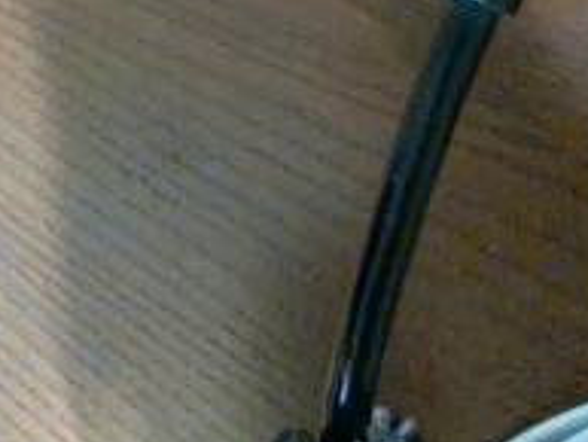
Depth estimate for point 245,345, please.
15.2 cm
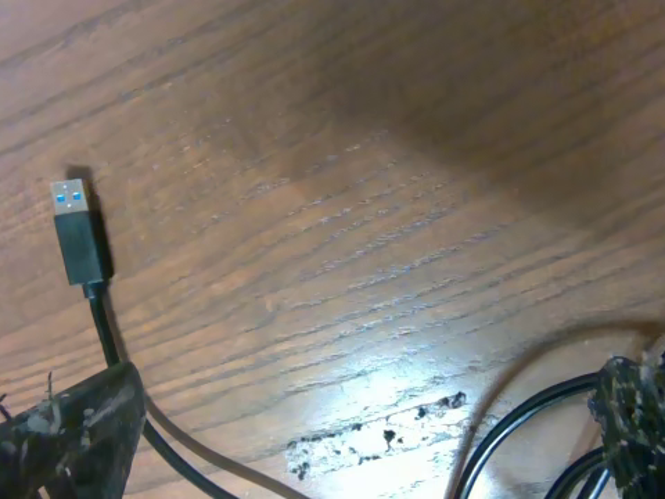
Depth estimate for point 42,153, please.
18.5 cm
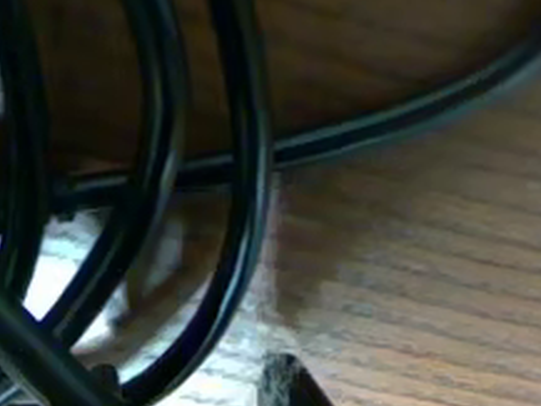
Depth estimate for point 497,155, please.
10.3 cm
